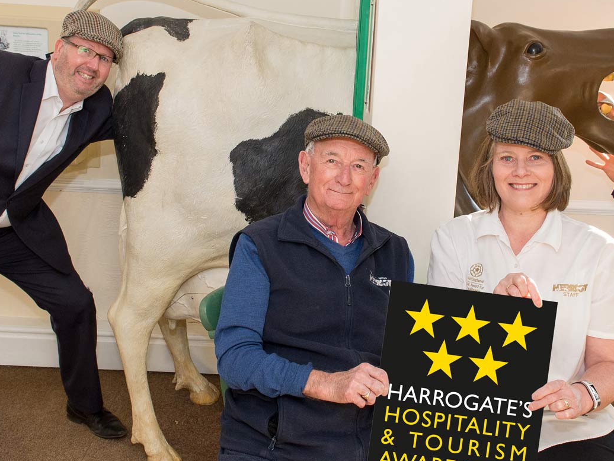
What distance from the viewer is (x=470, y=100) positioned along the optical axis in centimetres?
236

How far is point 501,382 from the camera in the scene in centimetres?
137

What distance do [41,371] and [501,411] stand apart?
103 inches

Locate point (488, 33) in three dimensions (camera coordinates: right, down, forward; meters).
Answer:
(0.57, -0.61, 2.31)

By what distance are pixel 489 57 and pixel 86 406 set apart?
192 cm

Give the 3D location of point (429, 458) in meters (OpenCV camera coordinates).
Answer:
(0.23, 0.43, 1.38)

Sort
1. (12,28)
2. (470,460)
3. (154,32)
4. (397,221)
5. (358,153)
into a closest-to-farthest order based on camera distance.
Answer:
(470,460) < (358,153) < (397,221) < (154,32) < (12,28)

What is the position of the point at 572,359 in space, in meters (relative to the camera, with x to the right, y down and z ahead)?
(0.58, 0.28, 1.61)

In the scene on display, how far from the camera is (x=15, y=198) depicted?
2.44 meters

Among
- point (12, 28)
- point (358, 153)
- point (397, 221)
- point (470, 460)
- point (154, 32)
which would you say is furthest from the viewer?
point (12, 28)

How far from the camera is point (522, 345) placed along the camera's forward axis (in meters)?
1.38

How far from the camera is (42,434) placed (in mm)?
2870

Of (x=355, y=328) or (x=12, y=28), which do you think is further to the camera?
(x=12, y=28)

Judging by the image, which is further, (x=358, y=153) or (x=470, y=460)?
(x=358, y=153)

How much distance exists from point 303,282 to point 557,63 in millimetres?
1259

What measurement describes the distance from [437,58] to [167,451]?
165 cm

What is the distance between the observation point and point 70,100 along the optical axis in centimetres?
238

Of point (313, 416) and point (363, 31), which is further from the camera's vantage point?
point (363, 31)

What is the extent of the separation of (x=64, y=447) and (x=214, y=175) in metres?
1.18

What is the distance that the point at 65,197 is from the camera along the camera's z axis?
11.0 feet

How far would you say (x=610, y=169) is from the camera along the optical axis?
8.23ft

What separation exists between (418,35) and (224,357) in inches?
38.1

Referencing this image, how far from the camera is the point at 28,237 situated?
8.33ft
